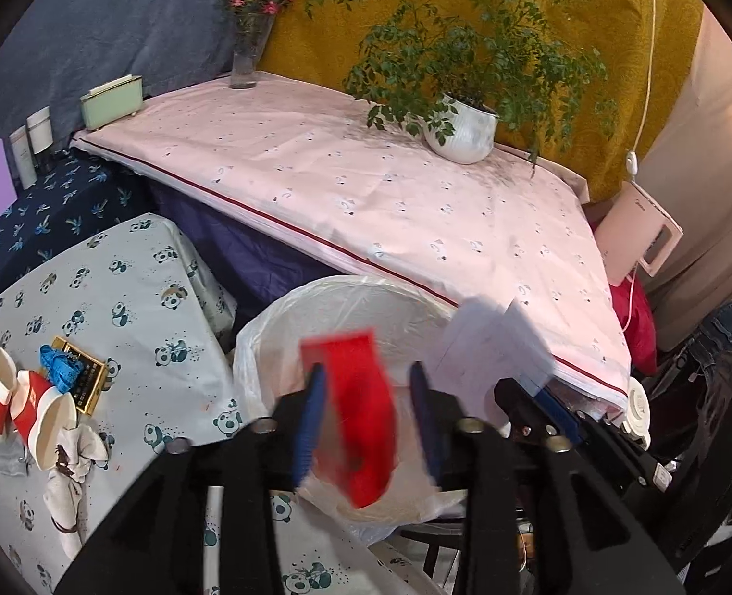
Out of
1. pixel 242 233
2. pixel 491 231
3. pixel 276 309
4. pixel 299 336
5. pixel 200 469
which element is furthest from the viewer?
pixel 242 233

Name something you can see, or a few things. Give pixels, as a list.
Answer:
- red wrapper [361, 412]

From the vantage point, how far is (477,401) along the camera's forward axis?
0.585 ft

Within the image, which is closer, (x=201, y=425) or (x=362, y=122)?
(x=201, y=425)

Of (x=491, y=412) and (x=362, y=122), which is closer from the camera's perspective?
(x=491, y=412)

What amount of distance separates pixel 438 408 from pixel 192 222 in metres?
0.74

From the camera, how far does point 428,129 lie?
52.5 cm

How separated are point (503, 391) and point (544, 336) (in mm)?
190

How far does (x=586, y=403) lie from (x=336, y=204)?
429 millimetres

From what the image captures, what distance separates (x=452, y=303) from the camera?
0.31 metres

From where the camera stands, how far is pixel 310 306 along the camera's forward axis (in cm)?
30.4

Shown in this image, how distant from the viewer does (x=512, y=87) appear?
0.37 meters

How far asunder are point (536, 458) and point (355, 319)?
293 mm

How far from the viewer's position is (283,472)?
0.213 feet

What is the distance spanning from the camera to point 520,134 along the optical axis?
0.67 m

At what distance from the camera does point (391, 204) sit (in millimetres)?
394

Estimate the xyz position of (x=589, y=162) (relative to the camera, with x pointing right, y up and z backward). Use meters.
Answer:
(0.610, 0.364, -0.571)

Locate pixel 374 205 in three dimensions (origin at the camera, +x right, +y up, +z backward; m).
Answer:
(0.011, 0.122, -0.380)
